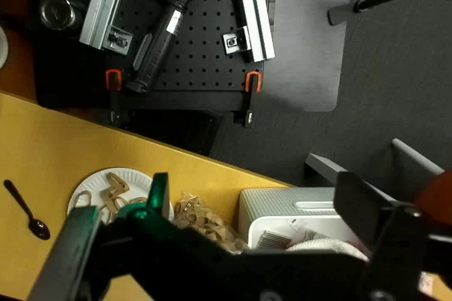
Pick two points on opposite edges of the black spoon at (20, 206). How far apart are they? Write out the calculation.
Physical span ≈ 14.8 cm
Edges: (3, 184), (47, 239)
Apparent span = √((47 − 3)² + (239 − 184)²) = 70 px
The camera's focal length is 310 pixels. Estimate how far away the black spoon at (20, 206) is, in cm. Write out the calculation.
Depth = focal length × physical span ÷ apparent span = 310 × 14.8 ÷ 70 = 65.5 cm
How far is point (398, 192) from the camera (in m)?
1.42
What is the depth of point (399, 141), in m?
1.37
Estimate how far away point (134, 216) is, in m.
0.11
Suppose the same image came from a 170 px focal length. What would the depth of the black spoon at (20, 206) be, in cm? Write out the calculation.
Depth = focal length × physical span ÷ apparent span = 170 × 14.8 ÷ 70 = 35.9 cm
